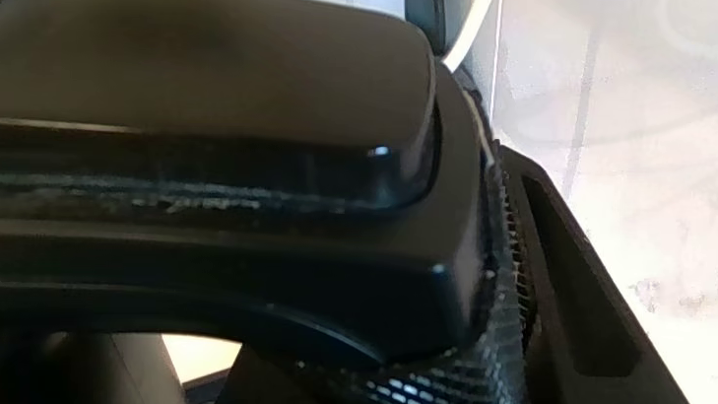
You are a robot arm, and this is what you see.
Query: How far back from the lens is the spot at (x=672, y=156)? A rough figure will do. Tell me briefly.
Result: I'd estimate 29 cm.
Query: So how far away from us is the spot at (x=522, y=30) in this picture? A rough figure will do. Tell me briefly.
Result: About 38 cm from the camera.
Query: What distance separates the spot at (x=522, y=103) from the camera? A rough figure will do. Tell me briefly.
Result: Estimated at 40 cm.
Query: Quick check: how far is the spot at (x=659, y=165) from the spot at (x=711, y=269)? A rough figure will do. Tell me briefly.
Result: Approximately 5 cm.
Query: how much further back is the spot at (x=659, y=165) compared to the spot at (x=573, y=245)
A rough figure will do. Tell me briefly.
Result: Close to 20 cm.
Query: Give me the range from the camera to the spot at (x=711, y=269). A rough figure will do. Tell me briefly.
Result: Maybe 28 cm.
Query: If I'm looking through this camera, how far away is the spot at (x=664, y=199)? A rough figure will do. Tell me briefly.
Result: About 30 cm from the camera.
